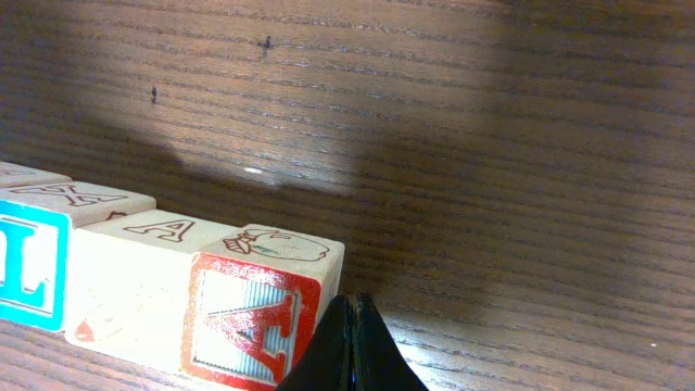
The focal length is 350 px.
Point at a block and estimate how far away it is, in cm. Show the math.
Location: (266, 270)
Opposite edges: (189, 292), (318, 321)
Size in pixels = sqrt((318 - 189)^2 + (321 - 292)^2) = 132 px
Real size ≈ 2.9 cm
Distance = focal length * real size / size in pixels = 350 * 2.9 / 132 = 7.7 cm
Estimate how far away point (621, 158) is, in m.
0.087
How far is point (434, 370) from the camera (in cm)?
10.1
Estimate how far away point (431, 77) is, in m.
0.092
